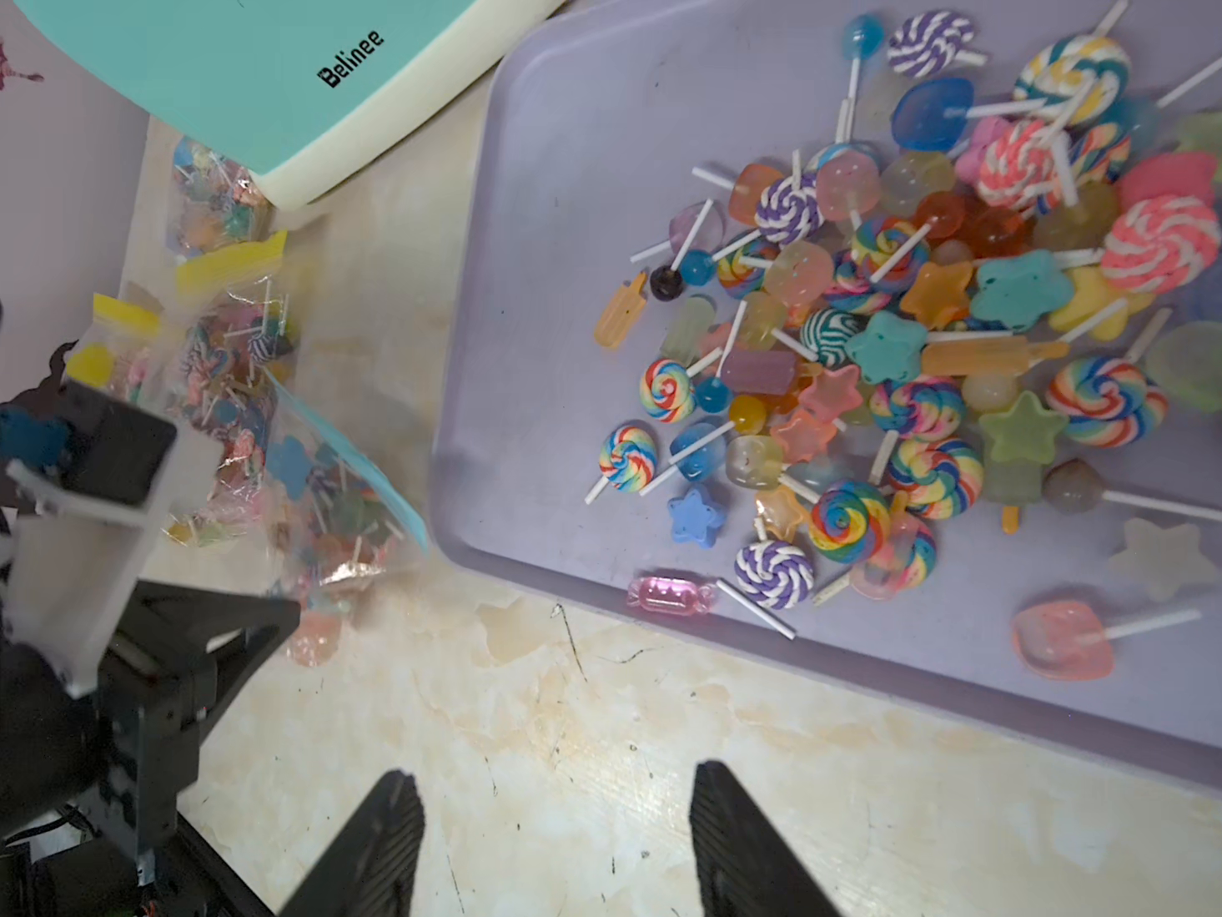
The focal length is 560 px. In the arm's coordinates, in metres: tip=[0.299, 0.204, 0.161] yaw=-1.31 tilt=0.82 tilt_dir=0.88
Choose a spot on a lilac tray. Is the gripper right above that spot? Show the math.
Lilac tray: at (649, 88)
Spot straight below the gripper: (762, 684)
Gap right in the picture: about -0.035 m
Gap up in the picture: about 0.258 m
Picture right, in the arm's axes = (cos(yaw), sin(yaw)) = (cos(-1.31), sin(-1.31)) = (0.258, -0.966)
Picture up, in the arm's axes = (-sin(yaw), cos(yaw)) = (0.966, 0.258)
Move = gap right * picture right + gap up * picture up = -0.035 * (0.258, -0.966) + 0.258 * (0.966, 0.258) = (0.240, 0.100) m
Goal = tip + move = (0.299, 0.204) + (0.240, 0.100) = (0.539, 0.304) m
Distance to move = sqrt(0.240^2 + 0.100^2) = 0.260 m
Lined up (within 0.02 m)? 0.260 >= 0.02, so no
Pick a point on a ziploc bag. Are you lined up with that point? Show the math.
Ziploc bag: at (237, 345)
Spot straight below the gripper: (762, 684)
Gap right in the picture: about -0.349 m
Gap up in the picture: about 0.196 m
Picture right, in the arm's axes = (cos(yaw), sin(yaw)) = (cos(-1.31), sin(-1.31)) = (0.258, -0.966)
Picture up, in the arm's axes = (-sin(yaw), cos(yaw)) = (0.966, 0.258)
Move = gap right * picture right + gap up * picture up = -0.349 * (0.258, -0.966) + 0.196 * (0.966, 0.258) = (0.099, 0.388) m
Goal = tip + move = (0.299, 0.204) + (0.099, 0.388) = (0.398, 0.592) m
Distance to move = sqrt(0.099^2 + 0.388^2) = 0.400 m
Lined up (within 0.02 m)? 0.400 >= 0.02, so no
